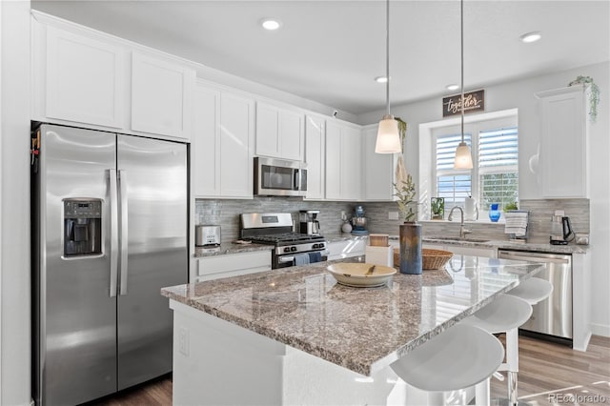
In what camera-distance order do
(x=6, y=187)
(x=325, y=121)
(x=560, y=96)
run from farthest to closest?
(x=325, y=121), (x=560, y=96), (x=6, y=187)

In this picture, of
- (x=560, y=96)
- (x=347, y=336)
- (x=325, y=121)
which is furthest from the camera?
(x=325, y=121)

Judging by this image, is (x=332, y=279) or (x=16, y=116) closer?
(x=332, y=279)

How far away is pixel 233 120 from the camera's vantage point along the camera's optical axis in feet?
11.6

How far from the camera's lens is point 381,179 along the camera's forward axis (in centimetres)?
496

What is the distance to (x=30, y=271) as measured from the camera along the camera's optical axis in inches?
84.7

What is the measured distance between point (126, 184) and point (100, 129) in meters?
0.40

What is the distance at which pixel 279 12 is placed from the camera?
2.64 meters

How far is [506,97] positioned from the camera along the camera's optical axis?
4125 millimetres

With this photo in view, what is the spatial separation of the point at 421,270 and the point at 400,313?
766mm

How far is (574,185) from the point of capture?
11.4ft

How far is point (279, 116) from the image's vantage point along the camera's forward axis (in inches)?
157

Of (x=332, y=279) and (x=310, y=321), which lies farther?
(x=332, y=279)

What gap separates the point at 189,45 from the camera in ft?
10.4

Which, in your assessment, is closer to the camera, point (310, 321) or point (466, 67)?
point (310, 321)

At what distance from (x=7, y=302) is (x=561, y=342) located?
4.31 metres

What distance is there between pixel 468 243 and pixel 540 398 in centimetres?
164

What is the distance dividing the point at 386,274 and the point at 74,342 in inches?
76.7

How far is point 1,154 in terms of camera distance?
6.75ft

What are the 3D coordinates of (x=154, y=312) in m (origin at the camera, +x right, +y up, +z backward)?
(-1.08, -0.78, -2.59)

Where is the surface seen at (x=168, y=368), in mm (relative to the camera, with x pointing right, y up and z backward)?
(-1011, -1222, -2666)

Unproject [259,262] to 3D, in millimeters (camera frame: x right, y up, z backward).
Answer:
(-423, -556, -3367)

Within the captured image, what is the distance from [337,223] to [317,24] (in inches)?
118
